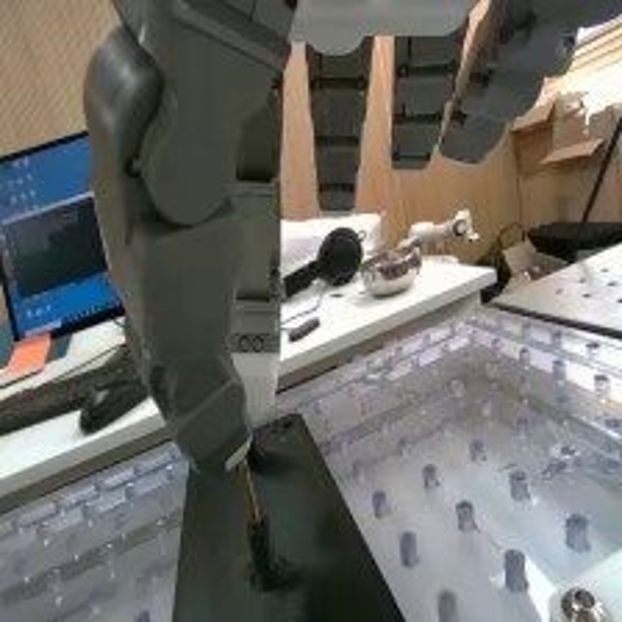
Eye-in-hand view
The range offset of the surface at x=592, y=298 beyond the surface at x=129, y=528 is 7.9 centimetres.
In this image, the depth of the black plate at x=312, y=520 is roughly 15.0 centimetres.
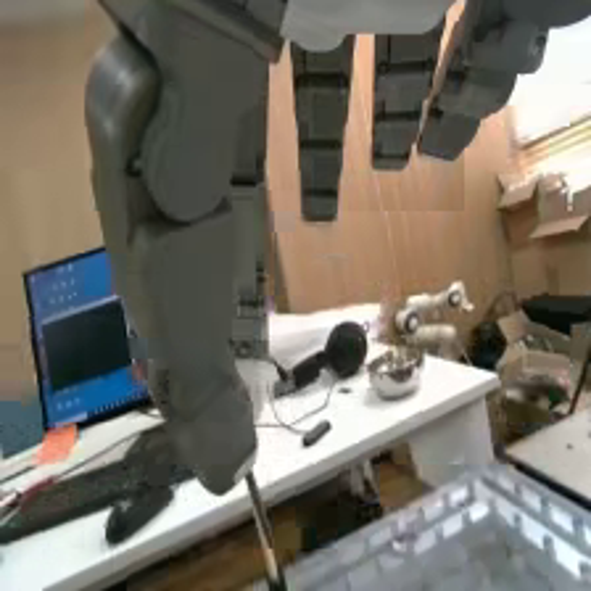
The range offset of the surface at x=489, y=127 beyond the metal bowl at x=394, y=373 is 237.6 centimetres.
In this image, the depth of the laptop at x=85, y=341 is roughly 89.7 centimetres.
